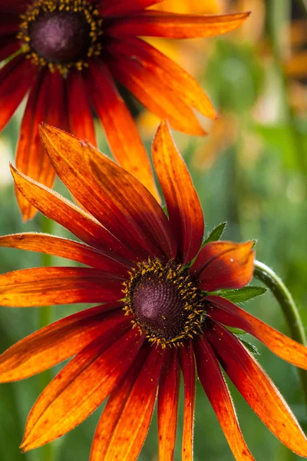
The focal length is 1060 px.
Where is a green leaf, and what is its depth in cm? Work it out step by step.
Location: (240, 293)
Edge pixels: (209, 293), (266, 290)
Span in the image = sqrt((266 - 209)^2 + (293 - 290)^2) = 57 px
Real span ≈ 1.3 cm
Distance from the camera = focal length * real span / span in the image = 1060 * 1.3 / 57 = 24.2 cm
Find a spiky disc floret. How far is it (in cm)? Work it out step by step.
Location: (164, 302)
Edge pixels: (138, 263), (188, 339)
Span in the image = sqrt((188 - 138)^2 + (339 - 263)^2) = 91 px
Real span ≈ 2.1 cm
Distance from the camera = focal length * real span / span in the image = 1060 * 2.1 / 91 = 24.5 cm
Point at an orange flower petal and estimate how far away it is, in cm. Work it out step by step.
Location: (30, 135)
Edge pixels: (24, 220), (50, 72)
Span in the image = sqrt((50 - 24)^2 + (220 - 72)^2) = 150 px
Real span ≈ 3.9 cm
Distance from the camera = focal length * real span / span in the image = 1060 * 3.9 / 150 = 27.6 cm
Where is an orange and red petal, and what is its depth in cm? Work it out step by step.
Location: (175, 24)
Edge pixels: (106, 27), (249, 14)
Span in the image = sqrt((249 - 106)^2 + (27 - 14)^2) = 144 px
Real span ≈ 3.4 cm
Distance from the camera = focal length * real span / span in the image = 1060 * 3.4 / 144 = 25.0 cm
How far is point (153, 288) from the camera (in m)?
0.250
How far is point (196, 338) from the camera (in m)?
0.254
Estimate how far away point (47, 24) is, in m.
0.277
